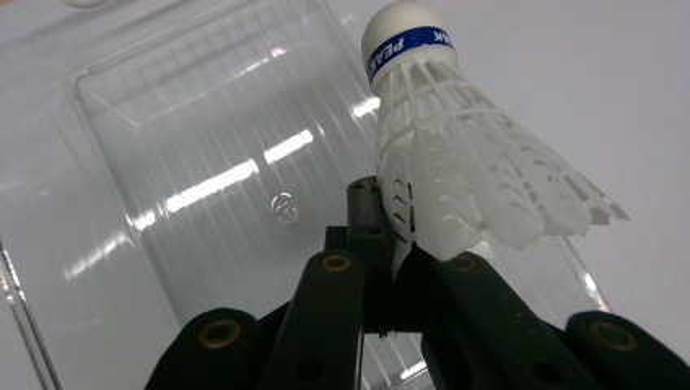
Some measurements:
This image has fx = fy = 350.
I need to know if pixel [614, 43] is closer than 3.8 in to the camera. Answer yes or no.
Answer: No.
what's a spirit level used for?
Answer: it's used to check whether a surface is level or upright.
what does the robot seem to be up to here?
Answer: picking up or placing a shuttlecock
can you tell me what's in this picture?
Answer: a black robot gripper is at a white plastic shuttlecock with a blue band, above a clear plastic container on a pale surface.
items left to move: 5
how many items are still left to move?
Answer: there are 5 items left to move.
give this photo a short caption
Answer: gripper with a shuttlecock over a clear container
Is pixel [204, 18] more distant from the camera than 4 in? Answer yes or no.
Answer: Yes.
